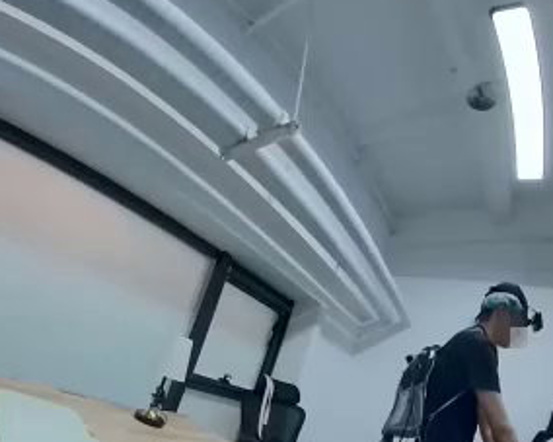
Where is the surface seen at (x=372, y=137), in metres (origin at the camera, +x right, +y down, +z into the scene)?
(0.841, -0.726, 2.805)

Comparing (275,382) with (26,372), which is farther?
(275,382)

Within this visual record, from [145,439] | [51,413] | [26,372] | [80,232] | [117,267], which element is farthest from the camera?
[117,267]

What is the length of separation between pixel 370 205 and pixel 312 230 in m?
1.573

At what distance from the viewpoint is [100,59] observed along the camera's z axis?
980 mm

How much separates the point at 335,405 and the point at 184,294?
1959mm

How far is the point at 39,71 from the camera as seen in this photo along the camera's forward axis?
95.6 cm

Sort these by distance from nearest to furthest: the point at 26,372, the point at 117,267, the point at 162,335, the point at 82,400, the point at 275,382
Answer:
the point at 82,400 < the point at 26,372 < the point at 117,267 < the point at 162,335 < the point at 275,382

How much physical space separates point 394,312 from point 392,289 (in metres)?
0.568

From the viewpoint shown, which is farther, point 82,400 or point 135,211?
point 135,211

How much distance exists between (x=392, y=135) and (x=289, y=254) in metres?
1.445

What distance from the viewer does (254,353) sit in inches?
84.14

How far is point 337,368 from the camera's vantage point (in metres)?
2.632

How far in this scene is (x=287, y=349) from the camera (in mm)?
2251

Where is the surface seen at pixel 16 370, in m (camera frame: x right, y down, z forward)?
(-1.132, 0.630, 0.839)

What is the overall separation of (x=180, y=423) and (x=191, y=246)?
41.39 inches

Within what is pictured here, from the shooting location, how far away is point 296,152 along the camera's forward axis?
4.364ft

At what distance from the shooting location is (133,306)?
4.603ft

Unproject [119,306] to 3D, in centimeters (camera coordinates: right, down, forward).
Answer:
(-79.6, 42.4, 133.8)

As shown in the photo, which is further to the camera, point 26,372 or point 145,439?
point 26,372

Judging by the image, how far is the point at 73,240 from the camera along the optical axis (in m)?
1.203

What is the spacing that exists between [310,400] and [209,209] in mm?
1742

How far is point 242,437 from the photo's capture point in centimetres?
161.5
